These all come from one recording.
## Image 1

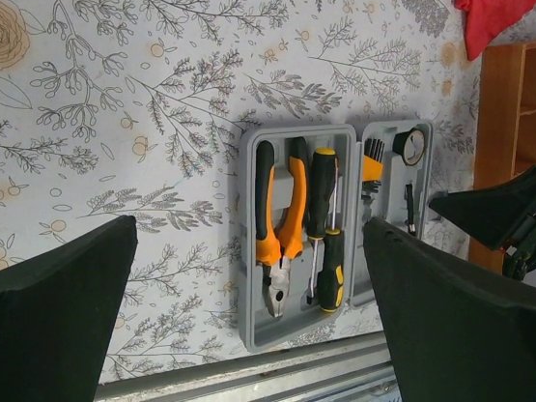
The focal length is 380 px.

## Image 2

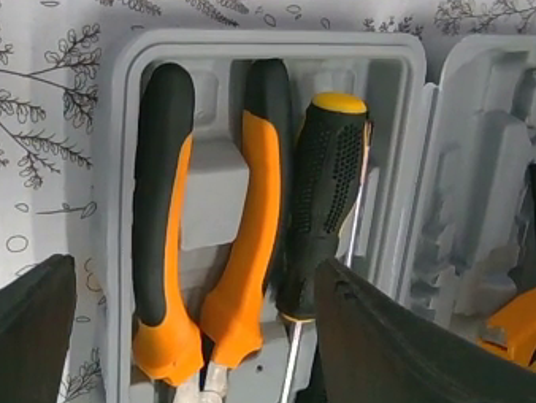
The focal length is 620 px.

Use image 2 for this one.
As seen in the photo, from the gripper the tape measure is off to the right.
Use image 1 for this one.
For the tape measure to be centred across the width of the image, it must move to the left.
